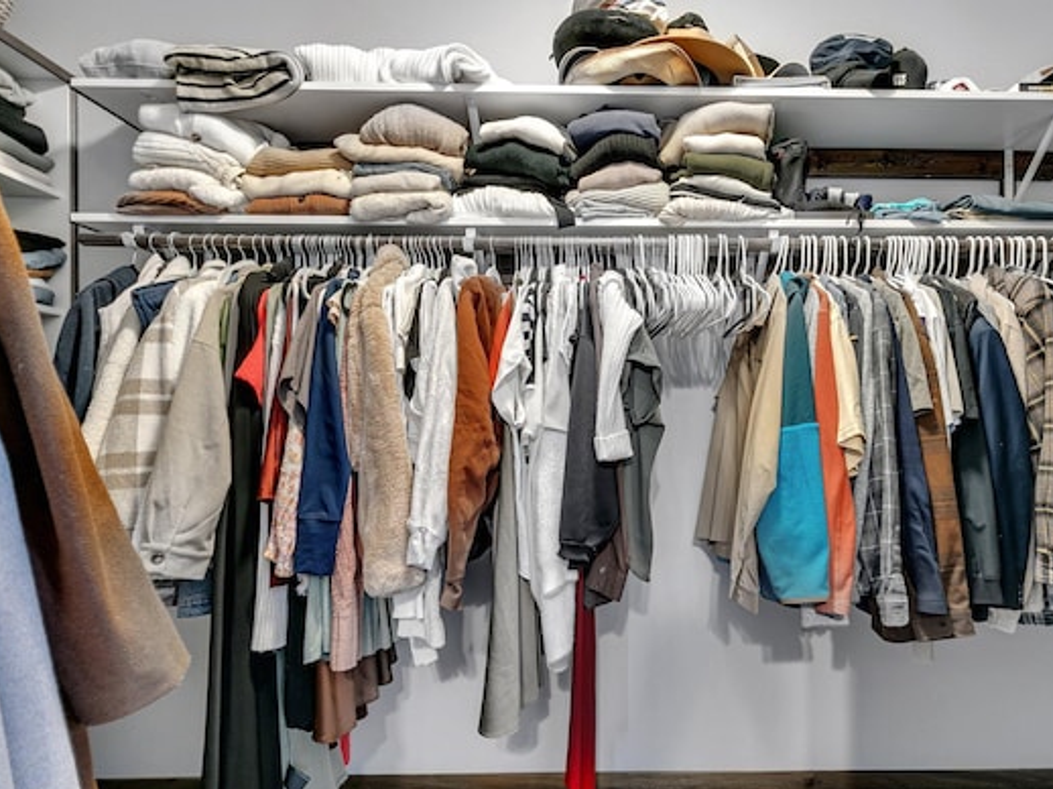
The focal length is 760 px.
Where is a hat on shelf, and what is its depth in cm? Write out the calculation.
Location: (629, 66)
Edges: (562, 66), (694, 66)
Size in pixels = 694 − 562 = 132 px
Actual size ≈ 30.5 cm
Depth = focal length × actual size / size in pixels = 760 × 30.5 / 132 = 175.6 cm
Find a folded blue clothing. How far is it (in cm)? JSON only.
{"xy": [1009, 208], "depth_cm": 180.8}
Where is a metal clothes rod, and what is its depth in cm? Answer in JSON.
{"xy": [560, 245], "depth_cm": 180.3}
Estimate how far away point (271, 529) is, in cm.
148.1
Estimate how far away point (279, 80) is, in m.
1.726
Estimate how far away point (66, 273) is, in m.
2.029
